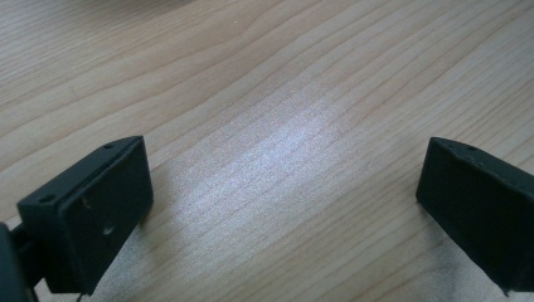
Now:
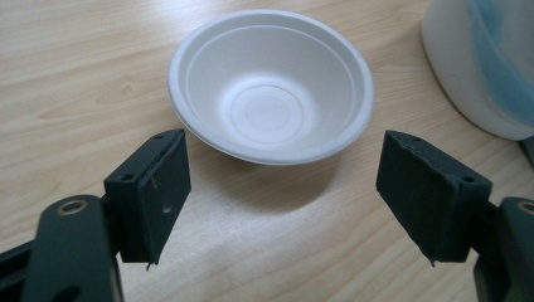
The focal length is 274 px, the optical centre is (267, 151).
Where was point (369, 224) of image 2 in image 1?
[274, 16]
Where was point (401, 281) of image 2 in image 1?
[315, 70]
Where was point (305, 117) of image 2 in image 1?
out of view
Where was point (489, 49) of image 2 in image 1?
out of view
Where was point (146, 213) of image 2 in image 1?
on the gripper
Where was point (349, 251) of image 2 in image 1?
[244, 45]
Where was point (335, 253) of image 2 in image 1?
[224, 49]
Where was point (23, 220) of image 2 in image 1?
out of view
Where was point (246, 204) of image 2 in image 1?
[103, 12]
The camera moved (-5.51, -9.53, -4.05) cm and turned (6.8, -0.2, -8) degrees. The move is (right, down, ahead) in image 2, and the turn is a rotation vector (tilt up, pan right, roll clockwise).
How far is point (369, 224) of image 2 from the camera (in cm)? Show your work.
In image 1: (274, 16)
Lens distortion: small
Without the rotation = (274, 16) rotated by (-6.8, 0.2, 8) degrees = (290, 56)
Disparity in y = 56 − 224 = -168 px
Pixels from centre = 56 − 151 = -95 px
Depth = (focal length × move down − pixels from centre × move ahead) / disparity = (274 × (-9.53) − (-95) × (-4.05)) / (-168) = (-2611.22 − 384.75) / (-168) = -2995.97 / (-168) = 17.8 cm
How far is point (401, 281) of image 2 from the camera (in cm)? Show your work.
In image 1: (315, 70)
Lens distortion: small
Without the rotation = (315, 70) rotated by (-6.8, 0.2, 8) degrees = (323, 111)
Disparity in y = 111 − 281 = -170 px
Pixels from centre = 111 − 151 = -40 px
Depth = (focal length × move down − pixels from centre × move ahead) / disparity = (274 × (-9.53) − (-40) × (-4.05)) / (-170) = (-2611.22 − 162) / (-170) = -2773.22 / (-170) = 16.3 cm
